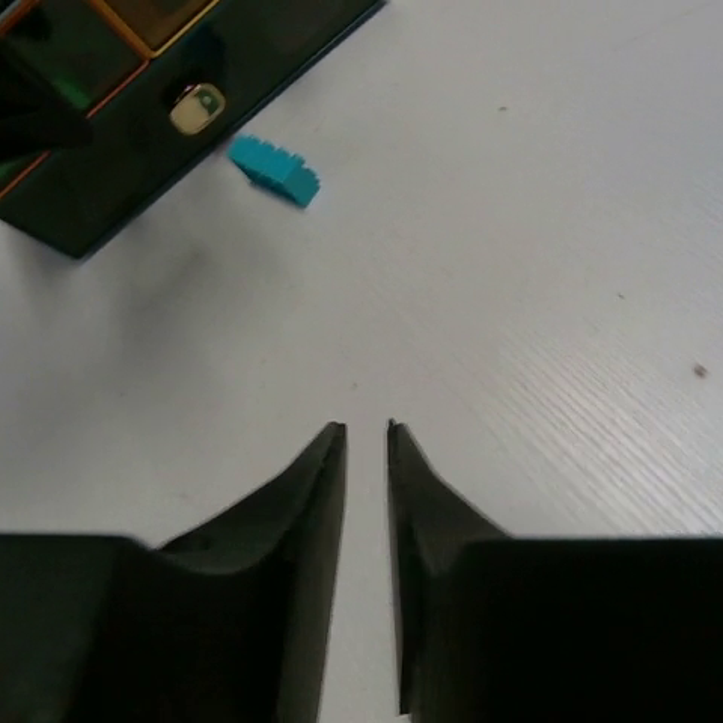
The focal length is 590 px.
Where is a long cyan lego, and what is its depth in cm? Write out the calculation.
Pixel: (276, 169)
Edges: (229, 146), (318, 191)
Size in the image = √((318 − 229)² + (191 − 146)²) = 100 px
Real size ≈ 7.3 cm
Distance from the camera = focal length × real size ÷ size in the image = 590 × 7.3 ÷ 100 = 43.1 cm
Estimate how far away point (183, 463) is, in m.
0.39
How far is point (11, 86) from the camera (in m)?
0.29
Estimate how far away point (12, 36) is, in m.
0.35
